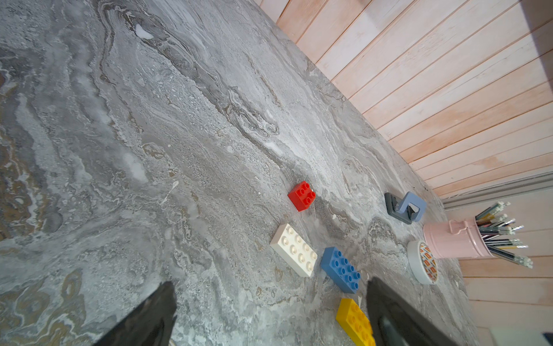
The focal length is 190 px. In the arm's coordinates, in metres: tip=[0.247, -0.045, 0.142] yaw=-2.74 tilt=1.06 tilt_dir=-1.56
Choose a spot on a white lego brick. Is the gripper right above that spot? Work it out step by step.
White lego brick: pixel (289, 244)
Where the gripper would land: (196, 284)
Error right in the picture ≈ 0.105 m
Error up in the picture ≈ 0.042 m
Picture right, in the arm's axes = (cos(yaw), sin(yaw)) = (cos(-2.74), sin(-2.74)) = (-0.920, -0.391)
Picture up, in the arm's axes = (-sin(yaw), cos(yaw)) = (0.391, -0.920)
Move = error right × picture right + error up × picture up = 0.105 × (-0.920, -0.391) + 0.042 × (0.391, -0.920) = (-0.080, -0.080) m
Goal = tip + move = (0.247, -0.045) + (-0.080, -0.080) = (0.167, -0.125) m
Length of the move = √((-0.080)² + (-0.080)²) = 0.113 m
Lined up (within 0.02 m)? 0.113 ≥ 0.02, so no
